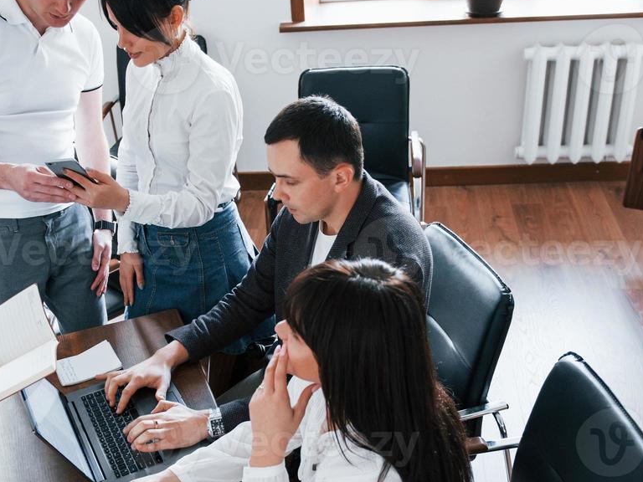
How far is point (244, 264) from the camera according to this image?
2476 mm

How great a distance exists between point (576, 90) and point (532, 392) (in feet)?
6.25

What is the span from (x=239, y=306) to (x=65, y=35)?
0.91 meters

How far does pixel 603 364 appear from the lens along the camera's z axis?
335 centimetres

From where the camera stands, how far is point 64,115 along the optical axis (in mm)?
2382

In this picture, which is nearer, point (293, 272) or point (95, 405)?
point (95, 405)

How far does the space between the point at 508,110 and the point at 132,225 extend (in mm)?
2783

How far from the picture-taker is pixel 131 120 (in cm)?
237

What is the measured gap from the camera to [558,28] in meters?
4.43

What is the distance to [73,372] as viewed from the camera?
77.0 inches

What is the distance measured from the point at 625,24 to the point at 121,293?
292 centimetres

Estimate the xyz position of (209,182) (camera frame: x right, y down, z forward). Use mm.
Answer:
(-298, -155, 2255)

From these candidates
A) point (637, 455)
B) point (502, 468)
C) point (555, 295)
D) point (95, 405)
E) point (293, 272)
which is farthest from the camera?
point (555, 295)

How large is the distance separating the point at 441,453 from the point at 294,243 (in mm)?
846

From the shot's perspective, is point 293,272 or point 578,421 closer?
point 578,421

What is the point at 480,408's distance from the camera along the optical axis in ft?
6.72

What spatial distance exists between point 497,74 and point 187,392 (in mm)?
3132

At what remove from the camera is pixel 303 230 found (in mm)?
2196

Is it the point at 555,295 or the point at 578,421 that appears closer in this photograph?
the point at 578,421

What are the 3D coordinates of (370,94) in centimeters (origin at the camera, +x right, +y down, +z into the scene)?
(19, -60, 357)

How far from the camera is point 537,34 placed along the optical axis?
14.6ft

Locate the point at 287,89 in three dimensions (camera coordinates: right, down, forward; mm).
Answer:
(-188, -815, 4622)

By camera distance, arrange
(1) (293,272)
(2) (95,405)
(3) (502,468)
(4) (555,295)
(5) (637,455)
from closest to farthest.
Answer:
(5) (637,455) < (2) (95,405) < (1) (293,272) < (3) (502,468) < (4) (555,295)
